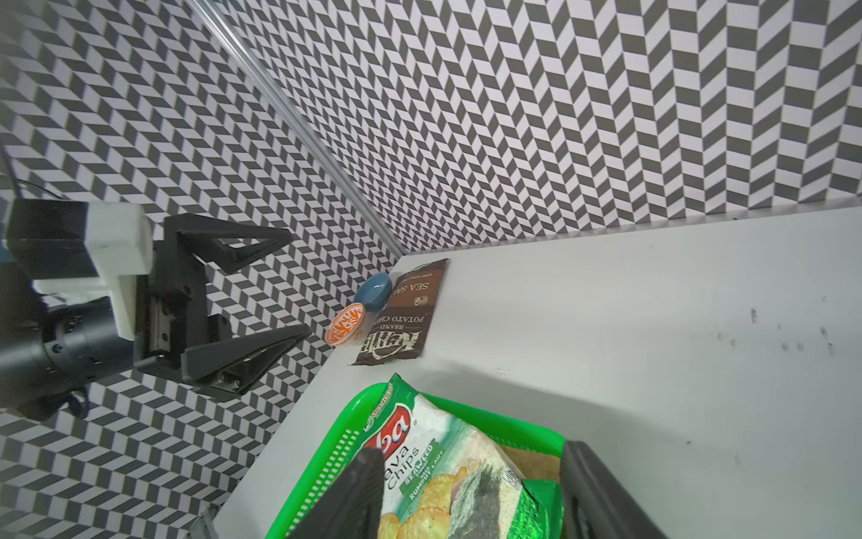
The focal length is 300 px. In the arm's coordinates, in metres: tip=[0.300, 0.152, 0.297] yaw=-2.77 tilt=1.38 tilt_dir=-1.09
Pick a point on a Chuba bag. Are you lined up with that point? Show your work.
Chuba bag: at (447, 467)
Going straight down, the gripper lands: below the picture
Offset right in the picture ≈ -0.111 m
Offset up in the picture ≈ 0.082 m
Picture right, in the arm's axes = (cos(yaw), sin(yaw)) = (cos(-2.77), sin(-2.77)) = (-0.932, -0.363)
Picture up, in the arm's axes = (-sin(yaw), cos(yaw)) = (0.363, -0.932)
Move = offset right * picture right + offset up * picture up = -0.111 * (-0.932, -0.363) + 0.082 * (0.363, -0.932) = (0.133, -0.036) m
Target = tip + move = (0.300, 0.152) + (0.133, -0.036) = (0.433, 0.116) m
Distance to move = sqrt(0.133^2 + (-0.036)^2) = 0.138 m
Lined up (within 0.02 m)? 0.138 >= 0.02, so no
